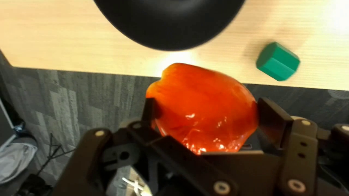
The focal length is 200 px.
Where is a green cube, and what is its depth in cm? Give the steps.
Pixel: (278, 62)
Edges: (261, 51), (294, 73)
Apparent size = √((294 − 261)² + (73 − 51)²) = 40 px
Real size ≈ 5.4 cm
Depth = focal length × real size ÷ apparent size = 200 × 5.4 ÷ 40 = 27.0 cm
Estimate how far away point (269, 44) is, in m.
0.278
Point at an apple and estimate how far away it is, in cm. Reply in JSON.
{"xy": [201, 106], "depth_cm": 13.6}
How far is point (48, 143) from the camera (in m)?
2.166
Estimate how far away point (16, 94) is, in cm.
178.9
